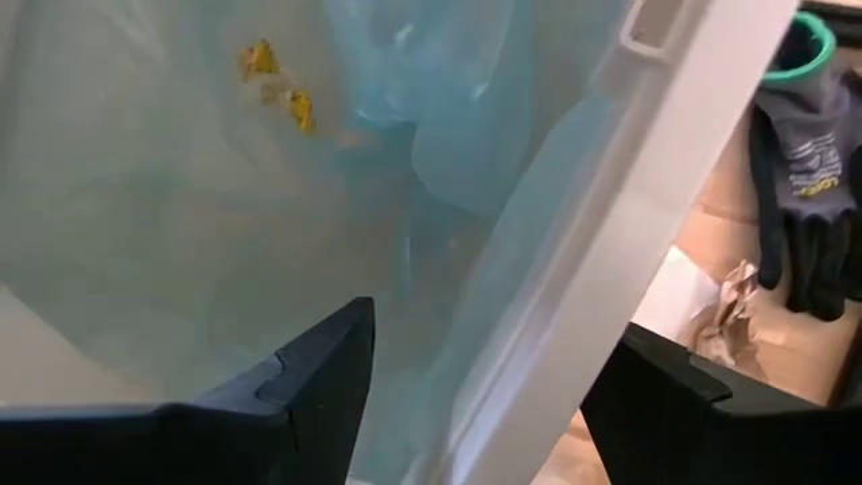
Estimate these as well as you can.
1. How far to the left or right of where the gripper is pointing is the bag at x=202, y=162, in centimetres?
12.7 cm left, approximately.
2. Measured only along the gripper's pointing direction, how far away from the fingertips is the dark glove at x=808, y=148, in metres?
0.229 m in the pointing direction.
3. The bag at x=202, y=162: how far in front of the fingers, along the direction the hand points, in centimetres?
12.6 cm forward.
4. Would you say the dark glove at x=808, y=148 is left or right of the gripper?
Right, I think.
